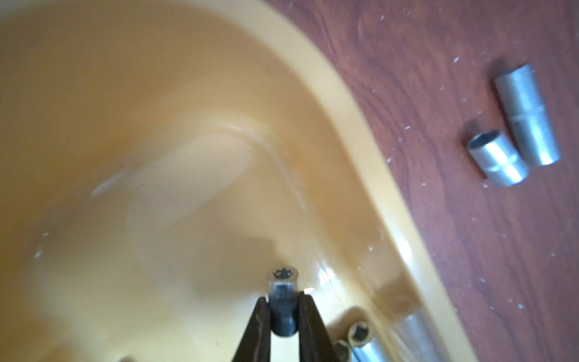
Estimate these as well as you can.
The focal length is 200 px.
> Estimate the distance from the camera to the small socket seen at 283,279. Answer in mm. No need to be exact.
~84 mm
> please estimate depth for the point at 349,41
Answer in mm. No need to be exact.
~100 mm
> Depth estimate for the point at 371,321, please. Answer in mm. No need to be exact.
~114 mm
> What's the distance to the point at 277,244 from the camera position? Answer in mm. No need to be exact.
~106 mm
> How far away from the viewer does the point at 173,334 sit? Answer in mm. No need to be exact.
~110 mm
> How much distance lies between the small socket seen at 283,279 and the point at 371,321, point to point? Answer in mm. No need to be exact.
~66 mm
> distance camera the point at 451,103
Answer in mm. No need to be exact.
~105 mm
